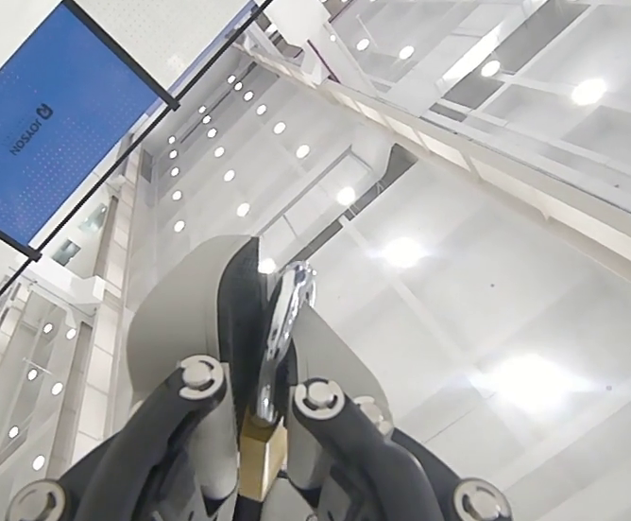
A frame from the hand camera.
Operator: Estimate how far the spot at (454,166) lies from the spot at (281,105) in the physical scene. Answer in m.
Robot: roughly 3.43 m
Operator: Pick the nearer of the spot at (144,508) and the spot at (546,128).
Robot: the spot at (144,508)
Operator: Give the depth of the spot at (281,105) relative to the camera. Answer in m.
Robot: roughly 8.19 m
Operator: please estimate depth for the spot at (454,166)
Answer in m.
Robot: roughly 6.38 m
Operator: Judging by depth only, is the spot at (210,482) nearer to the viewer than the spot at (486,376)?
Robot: yes
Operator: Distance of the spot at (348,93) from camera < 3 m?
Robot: no
